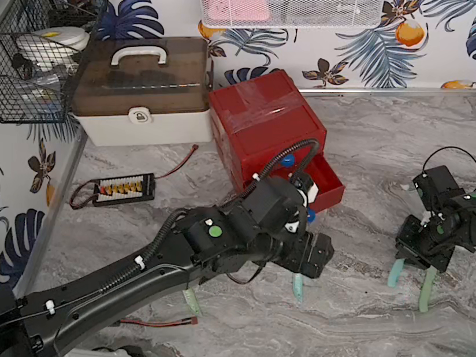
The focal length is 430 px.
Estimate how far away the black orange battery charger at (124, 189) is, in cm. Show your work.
Physical size ≈ 14.2 cm
Endpoints: (93, 193), (154, 185)
Size in the image = sqrt((154 - 93)^2 + (193 - 185)^2) = 62 px
Distance from the camera = focal length * physical size / size in the image = 430 * 14.2 / 62 = 98.5 cm
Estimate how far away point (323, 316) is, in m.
0.856
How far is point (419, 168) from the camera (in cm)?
107.7
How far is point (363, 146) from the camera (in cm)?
112.8
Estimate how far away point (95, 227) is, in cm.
98.0
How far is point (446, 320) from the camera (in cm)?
85.3
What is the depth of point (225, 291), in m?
0.884
